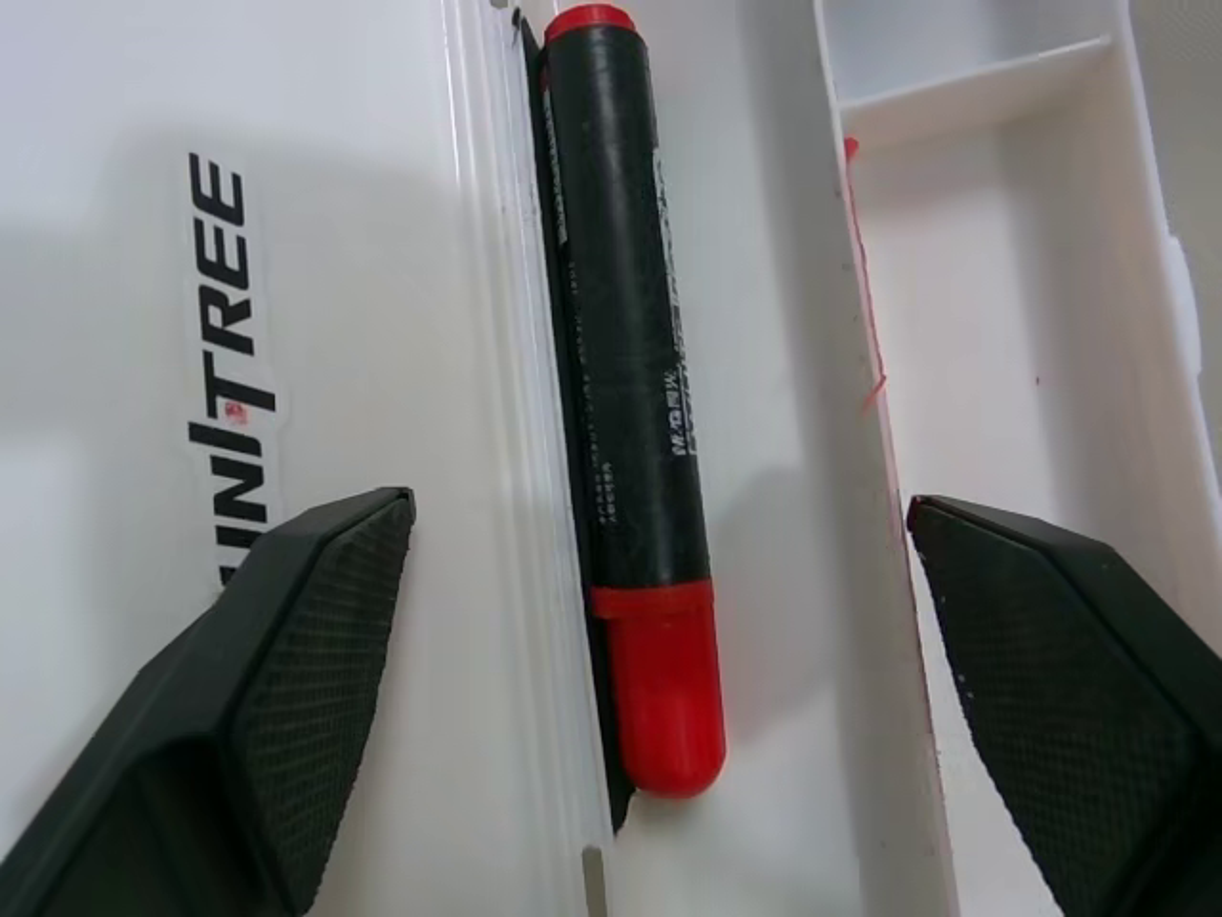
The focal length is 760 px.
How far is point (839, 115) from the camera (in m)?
0.118
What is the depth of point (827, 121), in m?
0.118
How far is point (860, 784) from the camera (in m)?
0.111
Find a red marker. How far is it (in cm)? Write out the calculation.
Location: (627, 381)
Edges: (566, 409), (688, 395)
Size in pixels = sqrt((688 - 566)**2 + (409 - 395)**2) = 123 px
True size ~ 1.9 cm
Depth = focal length * true size / size in pixels = 760 * 1.9 / 123 = 11.7 cm
